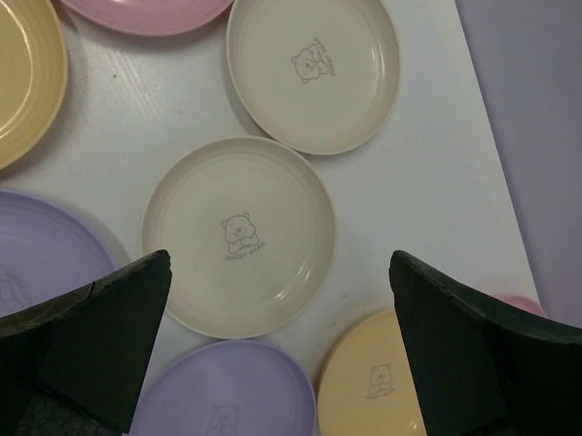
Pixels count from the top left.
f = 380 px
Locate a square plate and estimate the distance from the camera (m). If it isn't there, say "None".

None

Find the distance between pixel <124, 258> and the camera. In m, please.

0.351

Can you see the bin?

nope

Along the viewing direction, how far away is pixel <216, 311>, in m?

0.384

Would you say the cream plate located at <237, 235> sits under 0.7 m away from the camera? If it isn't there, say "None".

yep

